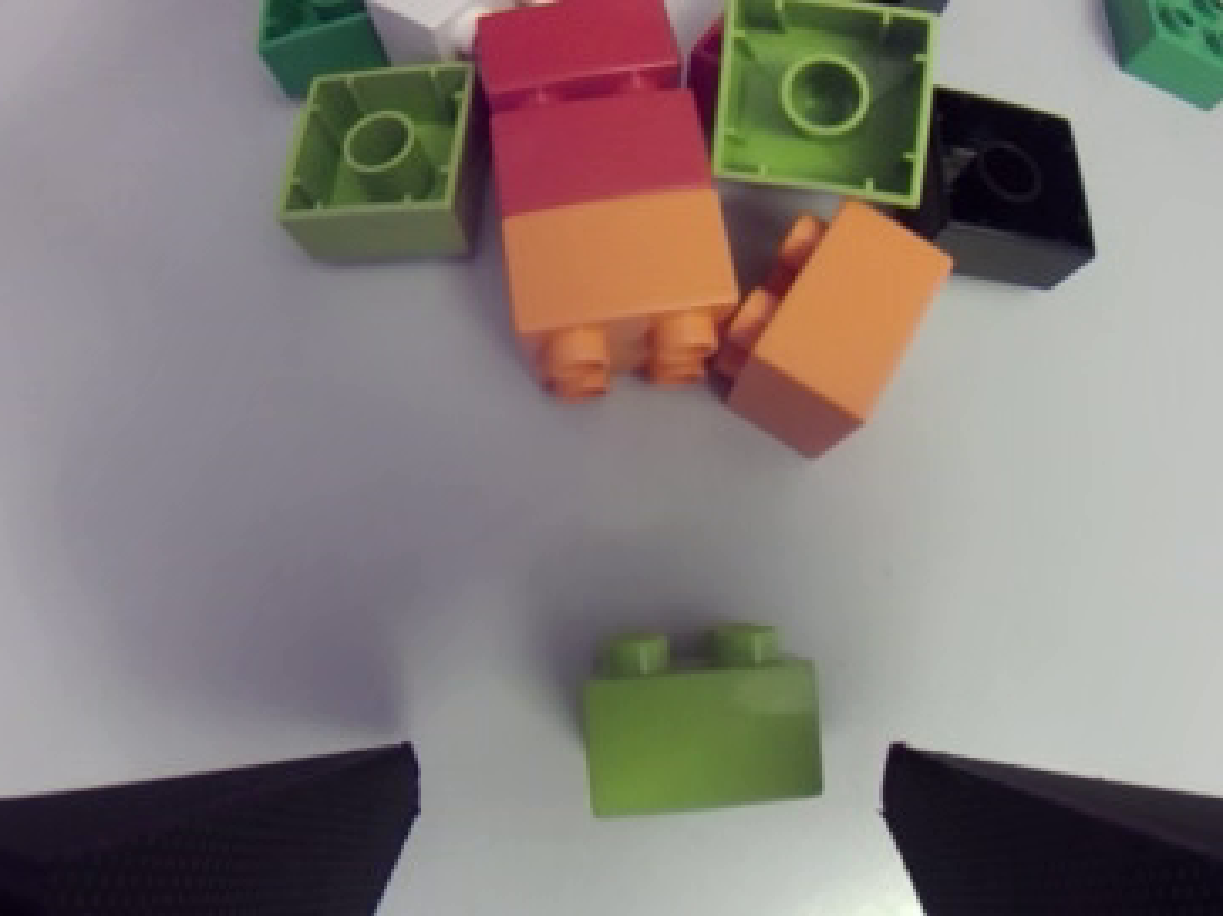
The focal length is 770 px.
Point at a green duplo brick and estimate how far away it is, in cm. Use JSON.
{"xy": [702, 729], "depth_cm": 9.9}
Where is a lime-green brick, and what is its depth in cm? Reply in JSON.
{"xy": [379, 200], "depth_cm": 11.8}
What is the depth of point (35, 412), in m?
0.13
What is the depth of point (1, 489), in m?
0.12
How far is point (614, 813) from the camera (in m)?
0.10
